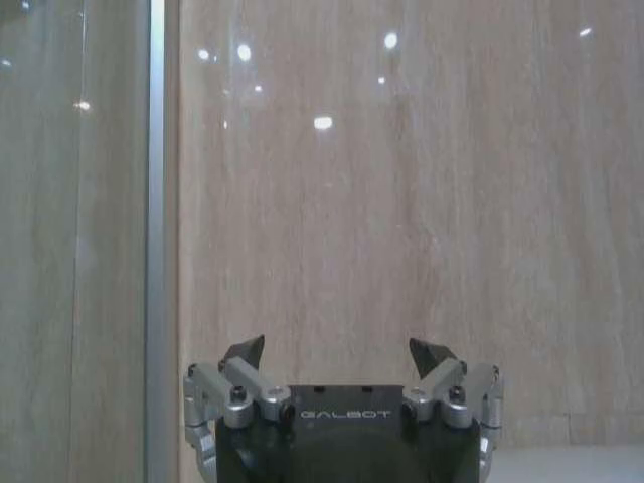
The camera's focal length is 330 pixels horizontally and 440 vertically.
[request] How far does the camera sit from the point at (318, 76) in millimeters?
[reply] Somewhere near 520 millimetres.
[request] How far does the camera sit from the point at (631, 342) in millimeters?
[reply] Somewhere near 466 millimetres.
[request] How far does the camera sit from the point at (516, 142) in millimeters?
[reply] Somewhere near 505 millimetres.
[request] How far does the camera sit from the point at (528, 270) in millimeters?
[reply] Somewhere near 486 millimetres.
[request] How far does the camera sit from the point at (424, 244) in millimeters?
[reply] Somewhere near 492 millimetres.
